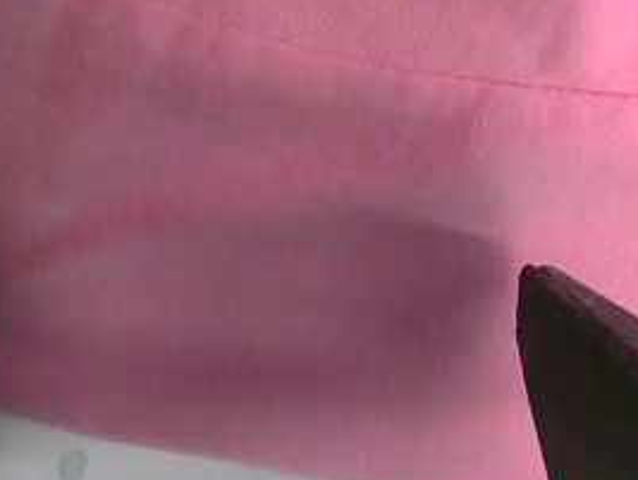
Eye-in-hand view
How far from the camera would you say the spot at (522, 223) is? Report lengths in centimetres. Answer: 16.2 centimetres
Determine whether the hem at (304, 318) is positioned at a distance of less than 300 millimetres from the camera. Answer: Yes
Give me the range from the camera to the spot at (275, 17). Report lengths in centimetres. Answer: 14.1 centimetres
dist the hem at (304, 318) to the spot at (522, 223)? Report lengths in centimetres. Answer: 4.1 centimetres
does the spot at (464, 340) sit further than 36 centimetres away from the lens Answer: No
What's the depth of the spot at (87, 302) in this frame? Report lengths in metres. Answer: 0.155 metres
